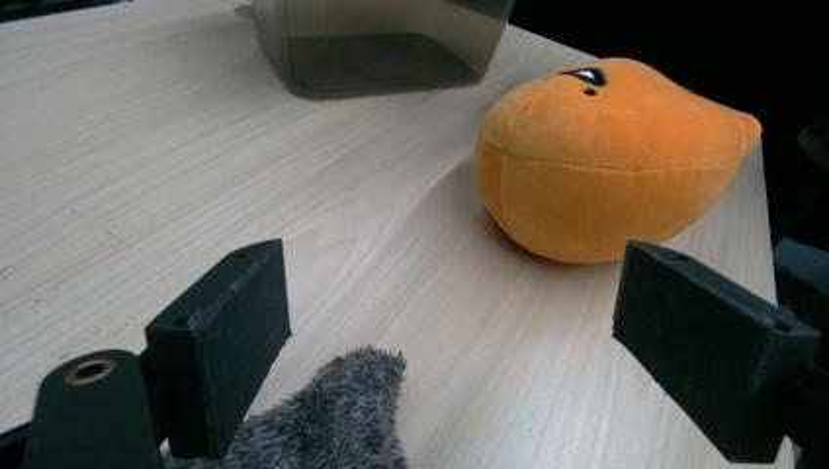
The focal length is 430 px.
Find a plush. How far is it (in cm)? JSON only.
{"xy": [610, 151], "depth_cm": 18.8}
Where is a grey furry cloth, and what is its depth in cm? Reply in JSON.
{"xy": [329, 428], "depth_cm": 13.7}
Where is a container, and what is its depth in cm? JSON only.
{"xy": [349, 47], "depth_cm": 31.9}
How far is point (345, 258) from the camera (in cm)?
23.2
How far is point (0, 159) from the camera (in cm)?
24.1
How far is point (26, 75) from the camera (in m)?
0.303
